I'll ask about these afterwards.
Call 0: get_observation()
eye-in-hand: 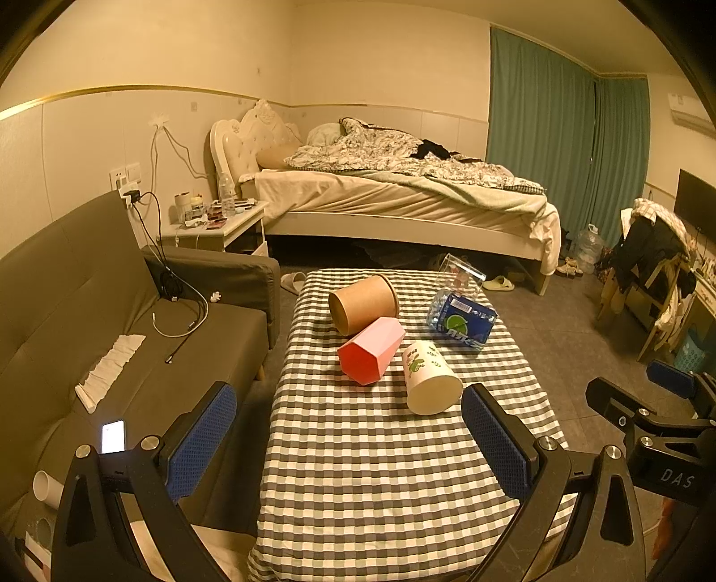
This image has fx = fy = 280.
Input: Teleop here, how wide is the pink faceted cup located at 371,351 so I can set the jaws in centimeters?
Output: 5.8
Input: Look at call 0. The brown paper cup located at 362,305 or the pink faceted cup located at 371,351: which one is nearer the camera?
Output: pink faceted cup
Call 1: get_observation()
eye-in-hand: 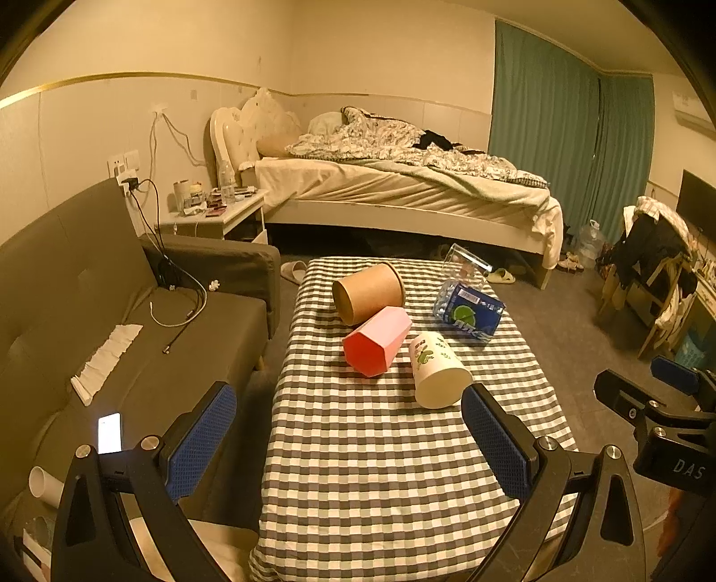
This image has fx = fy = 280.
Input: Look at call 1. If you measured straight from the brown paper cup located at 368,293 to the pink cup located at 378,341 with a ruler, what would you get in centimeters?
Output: 9.4
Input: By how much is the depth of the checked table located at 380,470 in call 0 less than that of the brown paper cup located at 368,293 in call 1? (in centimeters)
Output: 13.2
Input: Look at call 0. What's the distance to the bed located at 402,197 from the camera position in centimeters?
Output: 137.0
